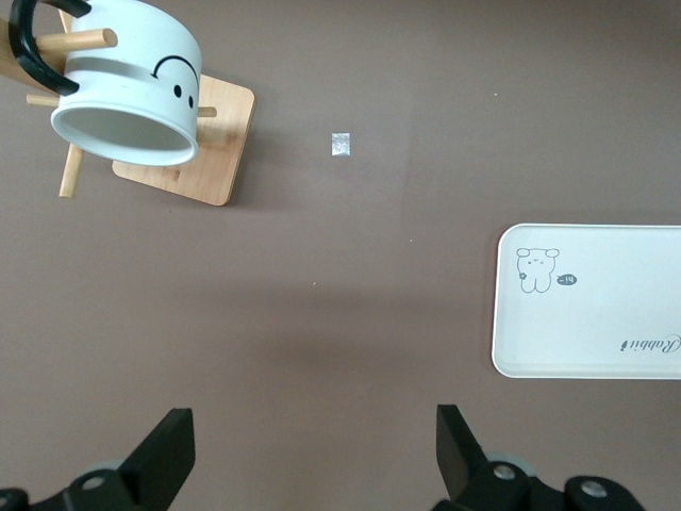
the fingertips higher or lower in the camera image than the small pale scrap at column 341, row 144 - lower
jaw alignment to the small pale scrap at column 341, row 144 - 1 cm to the right; 18 cm up
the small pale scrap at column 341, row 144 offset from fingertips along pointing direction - 41 cm
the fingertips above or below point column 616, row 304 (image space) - below
